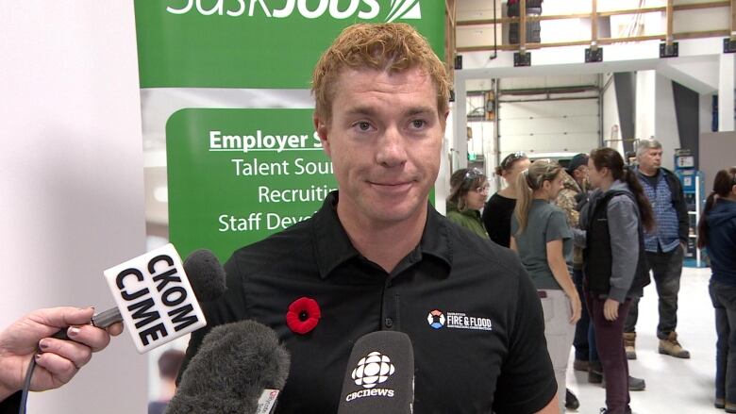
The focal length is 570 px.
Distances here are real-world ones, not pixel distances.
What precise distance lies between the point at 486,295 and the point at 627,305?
2.77 metres

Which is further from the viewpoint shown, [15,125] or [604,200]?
[604,200]

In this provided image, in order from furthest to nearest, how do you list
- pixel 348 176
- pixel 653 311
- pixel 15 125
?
pixel 653 311
pixel 15 125
pixel 348 176

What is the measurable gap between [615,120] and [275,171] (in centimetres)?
1611

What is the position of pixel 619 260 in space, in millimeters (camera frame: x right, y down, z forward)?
(1527, 327, 3436)

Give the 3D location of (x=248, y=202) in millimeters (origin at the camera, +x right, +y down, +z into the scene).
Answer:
(-402, -16, 1903)

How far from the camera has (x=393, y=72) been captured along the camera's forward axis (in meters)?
1.02

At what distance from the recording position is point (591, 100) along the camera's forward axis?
18562mm

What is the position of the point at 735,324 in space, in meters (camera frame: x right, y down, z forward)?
(2.34, 0.75, 3.60)

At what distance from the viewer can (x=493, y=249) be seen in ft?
3.97

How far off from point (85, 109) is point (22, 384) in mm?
941

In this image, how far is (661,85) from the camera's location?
1145 centimetres

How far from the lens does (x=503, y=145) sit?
750 inches

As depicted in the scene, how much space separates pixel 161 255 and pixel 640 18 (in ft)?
39.0

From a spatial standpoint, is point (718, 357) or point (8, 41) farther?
point (718, 357)

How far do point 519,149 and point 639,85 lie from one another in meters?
5.82

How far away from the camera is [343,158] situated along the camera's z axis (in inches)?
41.4

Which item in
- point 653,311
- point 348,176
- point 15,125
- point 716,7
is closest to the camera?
point 348,176

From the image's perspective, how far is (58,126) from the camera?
4.92 ft

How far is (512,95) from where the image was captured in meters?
18.9

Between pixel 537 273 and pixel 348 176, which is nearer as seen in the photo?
pixel 348 176

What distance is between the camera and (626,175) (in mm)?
3756

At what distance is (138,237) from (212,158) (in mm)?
341
